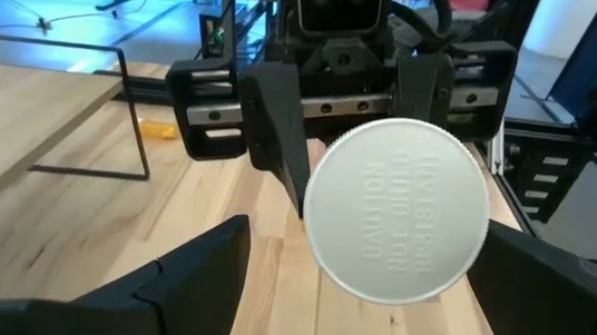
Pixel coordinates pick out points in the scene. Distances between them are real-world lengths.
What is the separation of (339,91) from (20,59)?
3.38 meters

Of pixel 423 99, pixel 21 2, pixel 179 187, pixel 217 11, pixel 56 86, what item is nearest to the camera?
pixel 423 99

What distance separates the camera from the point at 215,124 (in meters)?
0.20

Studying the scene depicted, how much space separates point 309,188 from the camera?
8.3 cm

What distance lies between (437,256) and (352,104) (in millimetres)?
123

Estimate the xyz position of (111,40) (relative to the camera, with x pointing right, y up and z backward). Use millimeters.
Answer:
(-1610, 1100, -3201)

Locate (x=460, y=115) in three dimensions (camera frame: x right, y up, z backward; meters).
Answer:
(0.095, 0.031, -0.206)

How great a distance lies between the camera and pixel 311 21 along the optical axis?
0.19 m

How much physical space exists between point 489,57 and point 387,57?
5.3 centimetres

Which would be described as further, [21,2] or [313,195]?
[21,2]

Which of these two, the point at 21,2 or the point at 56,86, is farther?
the point at 21,2

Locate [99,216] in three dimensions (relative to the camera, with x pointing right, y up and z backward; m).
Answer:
(-0.240, -0.059, -0.450)

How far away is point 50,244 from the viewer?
411mm

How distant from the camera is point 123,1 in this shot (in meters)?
4.07

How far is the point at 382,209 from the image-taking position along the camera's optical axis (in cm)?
8.2

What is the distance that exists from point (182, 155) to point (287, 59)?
16.04 inches

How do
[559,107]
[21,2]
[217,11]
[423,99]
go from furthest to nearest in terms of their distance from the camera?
1. [21,2]
2. [559,107]
3. [217,11]
4. [423,99]

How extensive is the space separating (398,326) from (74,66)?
3085 millimetres

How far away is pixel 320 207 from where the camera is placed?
0.271 ft

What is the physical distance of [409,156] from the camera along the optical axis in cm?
8.0

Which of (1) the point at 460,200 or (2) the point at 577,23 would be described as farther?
(2) the point at 577,23

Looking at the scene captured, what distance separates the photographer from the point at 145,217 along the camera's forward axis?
45.3 centimetres

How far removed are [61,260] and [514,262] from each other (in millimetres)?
443
